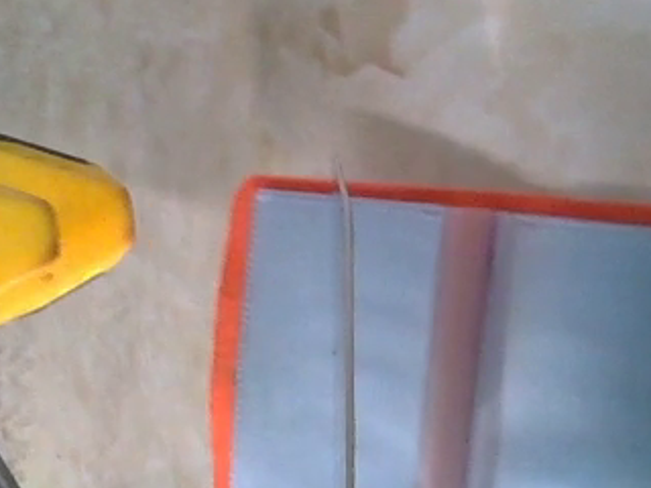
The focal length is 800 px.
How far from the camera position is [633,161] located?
0.159m

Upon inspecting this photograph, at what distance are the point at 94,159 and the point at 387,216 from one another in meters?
0.252

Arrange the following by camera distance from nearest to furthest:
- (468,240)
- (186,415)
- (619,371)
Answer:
1. (619,371)
2. (468,240)
3. (186,415)

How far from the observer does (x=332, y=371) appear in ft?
0.616

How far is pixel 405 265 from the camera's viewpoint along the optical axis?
176mm

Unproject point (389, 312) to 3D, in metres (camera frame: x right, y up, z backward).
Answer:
(0.014, -0.015, -0.179)

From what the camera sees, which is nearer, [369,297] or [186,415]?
[369,297]

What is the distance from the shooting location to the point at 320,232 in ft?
0.618

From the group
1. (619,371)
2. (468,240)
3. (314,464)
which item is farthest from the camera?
(314,464)

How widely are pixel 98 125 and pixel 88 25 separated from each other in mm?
54

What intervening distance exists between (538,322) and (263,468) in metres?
0.082

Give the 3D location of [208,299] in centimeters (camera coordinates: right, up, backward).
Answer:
(-4.3, -2.1, -29.8)

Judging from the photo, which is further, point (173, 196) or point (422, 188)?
point (173, 196)

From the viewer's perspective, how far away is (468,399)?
0.172m

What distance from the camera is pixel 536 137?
7.04 inches

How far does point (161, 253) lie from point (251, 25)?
0.104m

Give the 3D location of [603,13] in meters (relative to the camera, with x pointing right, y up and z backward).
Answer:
(0.057, 0.048, -0.166)

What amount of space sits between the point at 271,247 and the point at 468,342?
0.055m

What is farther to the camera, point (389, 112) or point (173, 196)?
point (173, 196)

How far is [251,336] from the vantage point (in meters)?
0.202

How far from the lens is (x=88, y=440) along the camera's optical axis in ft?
1.298

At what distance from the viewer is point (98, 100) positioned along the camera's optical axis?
1.278ft

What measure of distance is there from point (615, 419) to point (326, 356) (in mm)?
68
